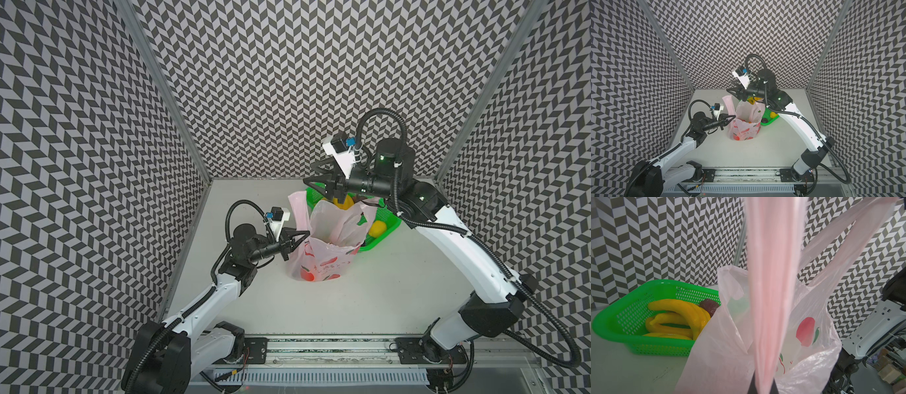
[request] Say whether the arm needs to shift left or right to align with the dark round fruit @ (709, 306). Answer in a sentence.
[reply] To reach the dark round fruit @ (709, 306), the hand has to go left.
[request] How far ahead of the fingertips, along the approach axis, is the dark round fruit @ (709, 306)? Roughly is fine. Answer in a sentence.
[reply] Ignoring sideways offset, the dark round fruit @ (709, 306) is ahead of the fingertips along the gripper's pointing direction by 30 cm.
